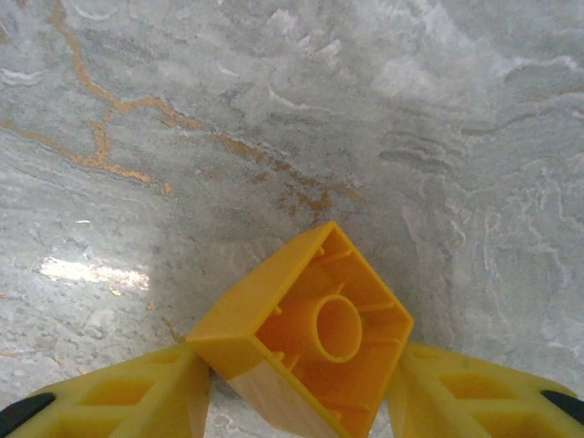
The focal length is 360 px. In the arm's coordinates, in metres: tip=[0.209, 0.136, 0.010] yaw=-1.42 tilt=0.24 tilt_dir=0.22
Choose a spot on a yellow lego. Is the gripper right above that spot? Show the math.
Yellow lego: pixel (307, 337)
Spot straight below the gripper: (297, 354)
Error right in the picture: about 0.001 m
Error up in the picture: about 0.016 m
Picture right, in the arm's axes = (cos(yaw), sin(yaw)) = (cos(-1.42), sin(-1.42)) = (0.150, -0.989)
Picture up, in the arm's axes = (-sin(yaw), cos(yaw)) = (0.989, 0.150)
Move = error right * picture right + error up * picture up = 0.001 * (0.150, -0.989) + 0.016 * (0.989, 0.150) = (0.016, 0.001) m
New position = tip + move = (0.209, 0.136) + (0.016, 0.001) = (0.225, 0.137) m
Length of the move = sqrt(0.016^2 + 0.001^2) = 0.016 m
Lined up (within 0.02 m)? 0.016 < 0.02, so yes
